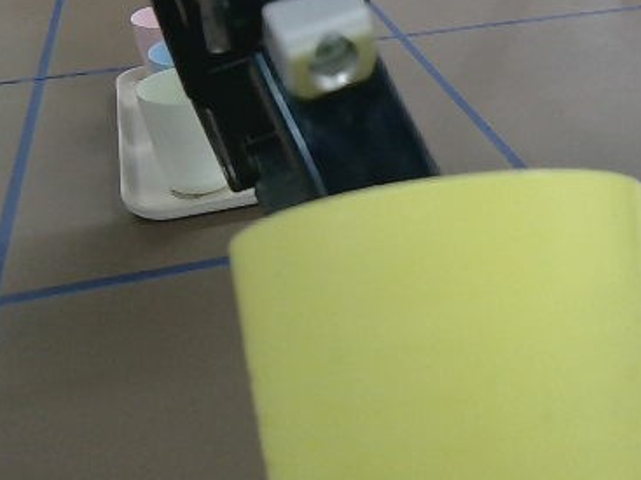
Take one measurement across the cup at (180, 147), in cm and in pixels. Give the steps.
Physical size ≈ 10.0 cm
Endpoints: (148, 76), (203, 195)
Apparent size = √((203 − 148)² + (195 − 76)²) = 131 px
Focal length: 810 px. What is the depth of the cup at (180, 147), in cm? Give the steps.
Distance = focal length × physical size / apparent size = 810 × 10.0 / 131 = 61.8 cm
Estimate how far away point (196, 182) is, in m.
0.62
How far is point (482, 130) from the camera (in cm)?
72.8
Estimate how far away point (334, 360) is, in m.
0.11
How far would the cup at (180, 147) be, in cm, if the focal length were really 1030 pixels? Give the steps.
Distance = focal length × physical size / apparent size = 1030 × 10.0 / 131 = 78.6 cm
